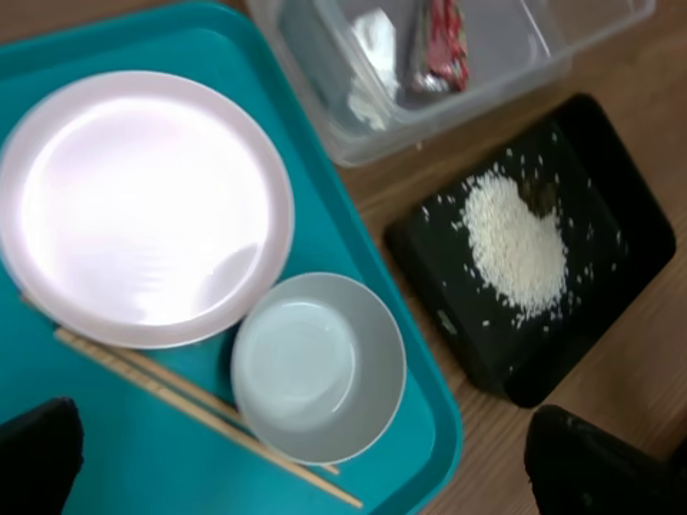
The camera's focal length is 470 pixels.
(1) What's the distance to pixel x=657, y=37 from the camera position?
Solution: 0.609 metres
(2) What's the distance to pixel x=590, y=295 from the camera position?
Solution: 0.476 metres
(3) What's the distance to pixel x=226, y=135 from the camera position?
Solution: 0.332 metres
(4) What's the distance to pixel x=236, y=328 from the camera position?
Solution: 0.323 metres
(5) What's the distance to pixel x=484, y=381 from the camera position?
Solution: 0.381 metres
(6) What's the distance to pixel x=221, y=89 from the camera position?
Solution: 0.350 metres
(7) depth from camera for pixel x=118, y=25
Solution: 0.310 metres
